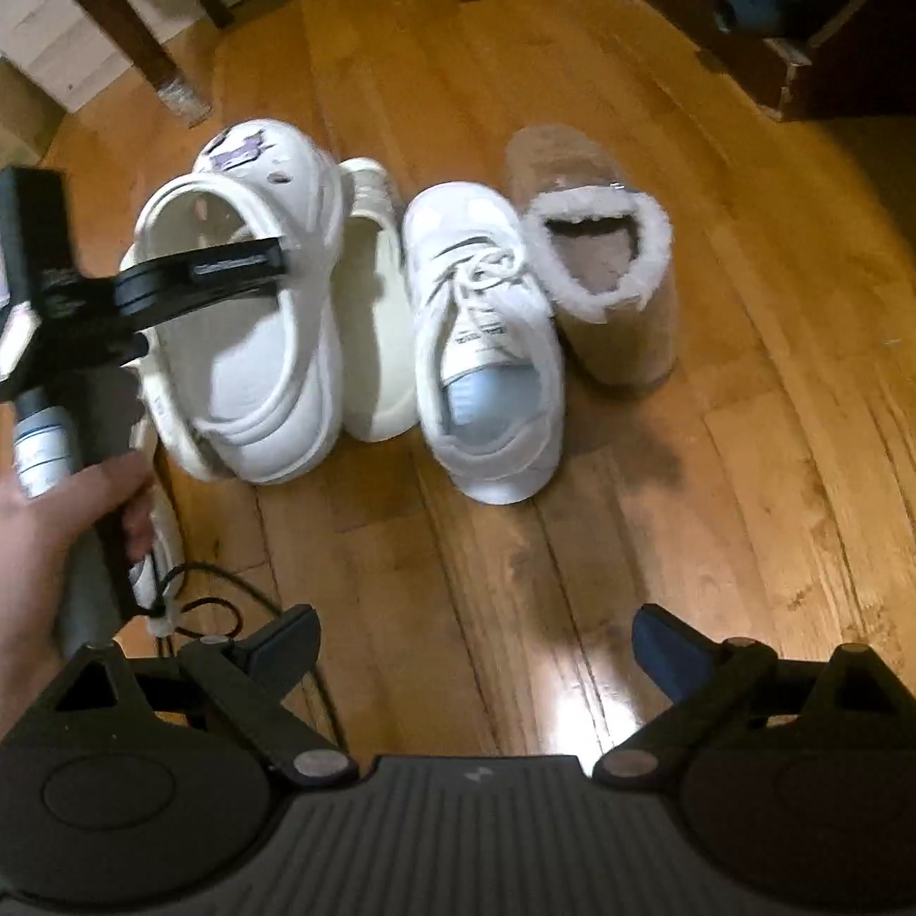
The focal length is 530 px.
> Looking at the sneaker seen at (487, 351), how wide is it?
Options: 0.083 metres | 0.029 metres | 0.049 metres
0.083 metres
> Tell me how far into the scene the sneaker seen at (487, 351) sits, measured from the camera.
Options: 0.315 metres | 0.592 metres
0.315 metres
